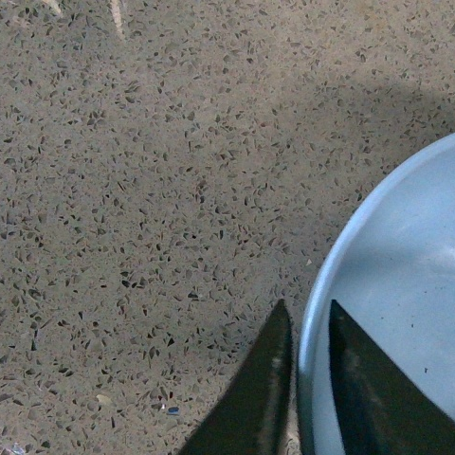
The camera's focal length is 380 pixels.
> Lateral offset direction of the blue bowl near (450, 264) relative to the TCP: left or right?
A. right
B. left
A
